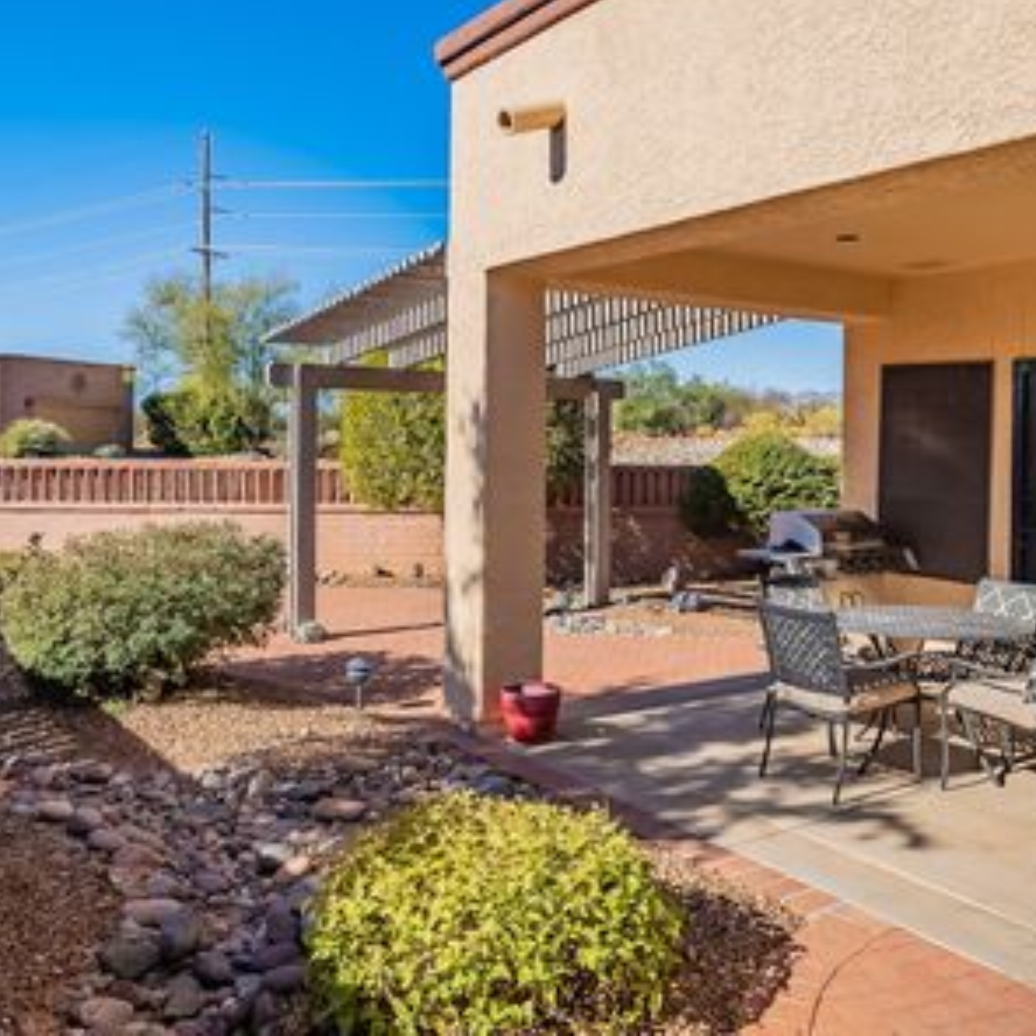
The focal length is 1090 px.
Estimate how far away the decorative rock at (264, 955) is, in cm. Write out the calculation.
Edges: (236, 964), (301, 950)
Physical span ≈ 27.2 cm
Span in pixels = √((301 - 236)² + (964 - 950)²) = 66 px
Depth = focal length × physical span / span in pixels = 1090 × 27.2 / 66 = 449.2 cm
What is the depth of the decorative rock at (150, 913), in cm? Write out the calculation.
Edges: (123, 911), (184, 908)
Physical span ≈ 26.5 cm
Span in pixels = √((184 - 123)² + (911 - 908)²) = 61 px
Depth = focal length × physical span / span in pixels = 1090 × 26.5 / 61 = 473.5 cm
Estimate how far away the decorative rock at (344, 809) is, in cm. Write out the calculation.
Edges: (313, 809), (368, 809)
Physical span ≈ 31.9 cm
Span in pixels = 368 - 313 = 55 px
Depth = focal length × physical span / span in pixels = 1090 × 31.9 / 55 = 632.2 cm
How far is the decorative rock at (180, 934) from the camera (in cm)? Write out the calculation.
Edges: (180, 907), (180, 961)
Physical span ≈ 21.9 cm
Span in pixels = 961 - 907 = 54 px
Depth = focal length × physical span / span in pixels = 1090 × 21.9 / 54 = 442.1 cm
